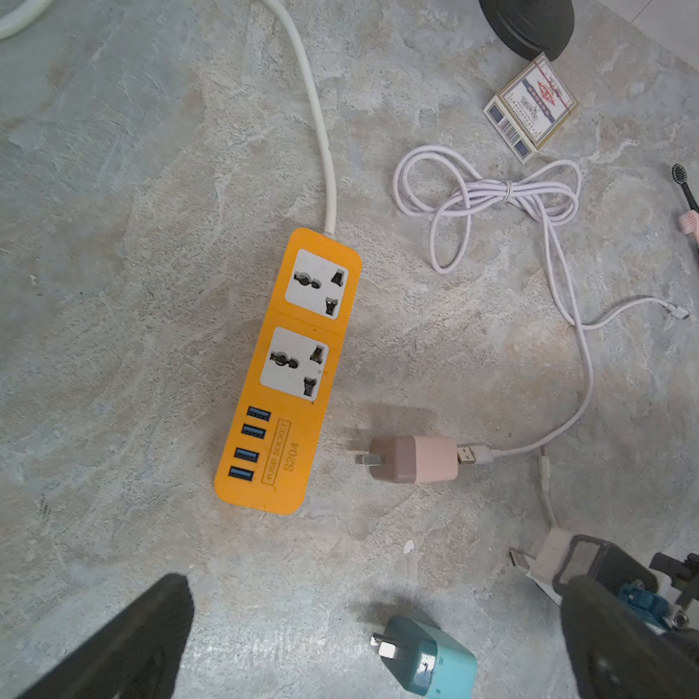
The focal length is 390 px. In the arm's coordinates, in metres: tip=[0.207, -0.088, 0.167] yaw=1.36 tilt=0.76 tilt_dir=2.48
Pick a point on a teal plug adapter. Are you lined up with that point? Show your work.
Teal plug adapter: pixel (430, 663)
Going straight down, the gripper lands at: (288, 515)
Gap right in the picture ≈ 0.080 m
Gap up in the picture ≈ -0.077 m
Picture right, in the arm's axes = (cos(yaw), sin(yaw)) = (cos(1.36), sin(1.36)) = (0.209, 0.978)
Picture up, in the arm's axes = (-sin(yaw), cos(yaw)) = (-0.978, 0.209)
Move = gap right · picture right + gap up · picture up = 0.080 · (0.209, 0.978) + (-0.077) · (-0.978, 0.209) = (0.092, 0.062) m
Goal = tip + move = (0.207, -0.088) + (0.092, 0.062) = (0.299, -0.026) m
Distance to move = √(0.092² + 0.062²) = 0.111 m
Lined up (within 0.02 m)? 0.111 ≥ 0.02, so no
